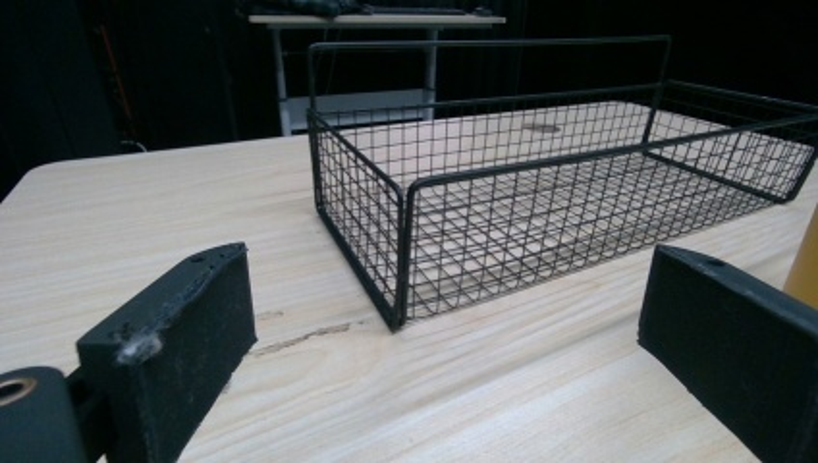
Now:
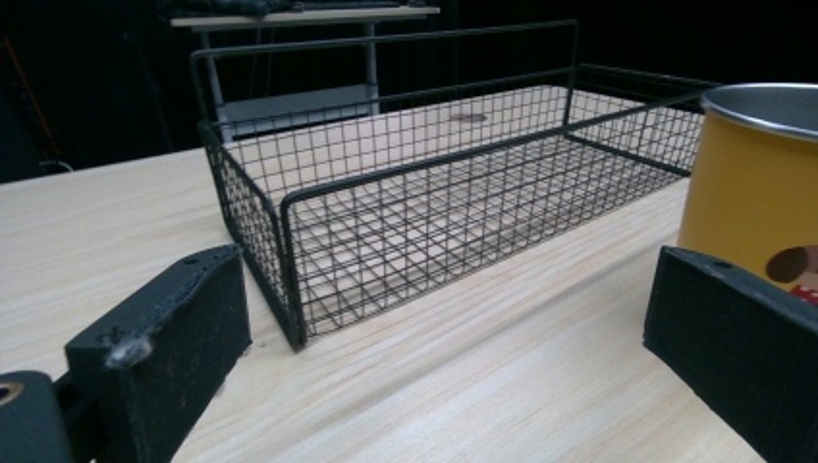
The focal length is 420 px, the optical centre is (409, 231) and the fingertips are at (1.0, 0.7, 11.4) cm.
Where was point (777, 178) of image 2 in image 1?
out of view
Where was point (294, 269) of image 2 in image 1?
[408, 251]
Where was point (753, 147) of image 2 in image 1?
out of view
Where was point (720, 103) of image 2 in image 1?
out of view
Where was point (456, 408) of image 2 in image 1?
[553, 401]
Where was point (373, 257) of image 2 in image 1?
[461, 252]
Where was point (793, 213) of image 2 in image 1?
out of view
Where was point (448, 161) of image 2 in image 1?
[538, 166]
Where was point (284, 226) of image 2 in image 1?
[407, 210]
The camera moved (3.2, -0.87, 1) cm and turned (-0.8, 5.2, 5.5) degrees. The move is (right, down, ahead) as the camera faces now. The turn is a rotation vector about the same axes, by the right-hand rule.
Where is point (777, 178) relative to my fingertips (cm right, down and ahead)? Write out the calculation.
Match in image 1: out of view, so can't triangulate
Depth: about 12.9 cm
Right of the camera: about 11.5 cm
Down from the camera: about -1.7 cm
From the fingertips = (right, down, depth) - fingertips = (11.5, -1.7, 12.9) - (1.0, 0.7, 11.4) = (10.5, -2.4, 1.5) cm
Between the fingers? no
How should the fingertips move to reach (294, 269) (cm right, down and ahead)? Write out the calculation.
Match in image 1: (408, 251)
Lens distortion: small
Corrected for the turn = (408, 251) rotated by (0.8, -5.2, -5.5) degrees = (371, 247)
Shift in x = 371 - 294 = 77 px
Pixels from centre = 371 - 409 = -38 px
Depth = (focal length * move right - pixels from centre * move ahead) / shift = (420 * 3.2 - (-38) * 1) / 77 = (1344 - (-38)) / 77 = 1382 / 77 = 17.9 cm
Right of the camera = (x - centre x) * depth / focal length = (294 - 409) * 17.9 / 420 = -4.9 cm
Down from the camera = (y - centre y) * depth / focal length = (269 - 231) * 17.9 / 420 = 1.6 cm
From the fingertips = (right, down, depth) - fingertips = (-4.9, 1.6, 17.9) - (1.0, 0.7, 11.4) = (-5.9, 0.9, 6.5) cm
Between the fingers? no
